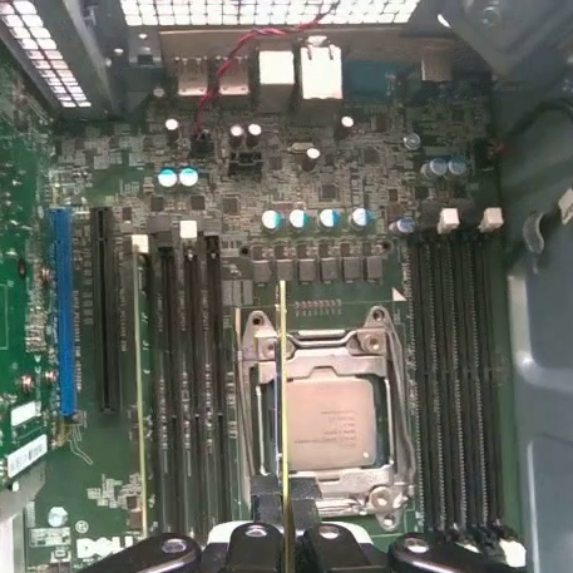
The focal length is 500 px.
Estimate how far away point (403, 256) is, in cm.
23.3
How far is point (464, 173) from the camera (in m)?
0.230
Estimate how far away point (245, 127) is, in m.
0.225
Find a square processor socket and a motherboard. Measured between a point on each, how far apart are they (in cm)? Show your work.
Square processor socket: at (330, 406), depth ≈ 22.1 cm
Motherboard: at (143, 314), depth ≈ 22.2 cm
Offset across the image ≈ 9.3 cm
Depth offset = 22.2 - 22.1 = 0.1 cm
Distance = √(offset across the image² + depth offset²) = √(9.3² + 0.1²) = 9.3 cm
